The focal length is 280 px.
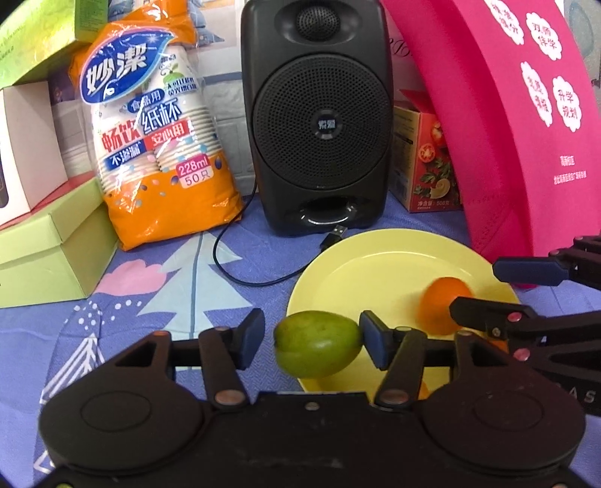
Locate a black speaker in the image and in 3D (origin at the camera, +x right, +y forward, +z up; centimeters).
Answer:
(319, 116), at (0.7, 20.5, 10.3)

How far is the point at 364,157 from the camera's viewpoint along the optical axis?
0.230 meters

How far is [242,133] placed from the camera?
1.044 ft

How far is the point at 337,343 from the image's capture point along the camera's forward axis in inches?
4.77

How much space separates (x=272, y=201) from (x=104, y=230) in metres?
0.191

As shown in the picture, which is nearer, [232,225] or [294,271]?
[294,271]

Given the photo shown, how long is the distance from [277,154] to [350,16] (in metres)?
0.135

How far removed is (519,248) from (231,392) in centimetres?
22.2

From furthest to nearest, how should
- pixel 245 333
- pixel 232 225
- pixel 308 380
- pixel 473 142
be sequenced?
pixel 232 225 > pixel 473 142 > pixel 308 380 > pixel 245 333

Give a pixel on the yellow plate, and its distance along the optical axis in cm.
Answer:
(376, 270), 22.9 cm

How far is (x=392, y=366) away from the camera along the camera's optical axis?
2.92 inches

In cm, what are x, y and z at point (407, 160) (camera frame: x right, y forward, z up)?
(10.3, 27.6, 9.3)

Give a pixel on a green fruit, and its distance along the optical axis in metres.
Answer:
[317,345], 0.119 metres

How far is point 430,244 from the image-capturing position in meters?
0.234

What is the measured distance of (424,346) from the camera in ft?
0.288

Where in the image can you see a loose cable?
(261, 285)

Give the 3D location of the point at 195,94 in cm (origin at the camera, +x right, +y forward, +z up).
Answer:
(-11.3, 23.0, 15.1)

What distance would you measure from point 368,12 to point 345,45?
3.9 cm

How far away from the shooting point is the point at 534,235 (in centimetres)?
16.3

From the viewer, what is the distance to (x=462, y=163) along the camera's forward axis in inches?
8.42

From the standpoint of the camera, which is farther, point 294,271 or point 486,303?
point 294,271
